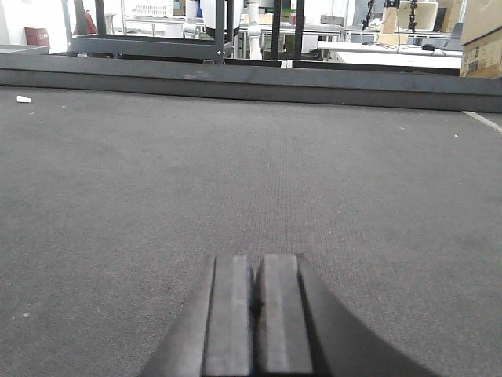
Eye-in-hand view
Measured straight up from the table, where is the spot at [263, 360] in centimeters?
15.9
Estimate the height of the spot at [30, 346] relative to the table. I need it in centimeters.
0.0
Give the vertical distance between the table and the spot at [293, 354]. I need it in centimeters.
16.0
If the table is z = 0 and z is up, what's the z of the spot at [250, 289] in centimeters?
15.8
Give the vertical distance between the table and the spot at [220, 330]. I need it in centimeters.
15.9
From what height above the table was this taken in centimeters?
22.2
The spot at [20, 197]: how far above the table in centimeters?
0.0
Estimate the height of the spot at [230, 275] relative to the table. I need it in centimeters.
15.8
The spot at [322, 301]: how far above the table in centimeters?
15.9
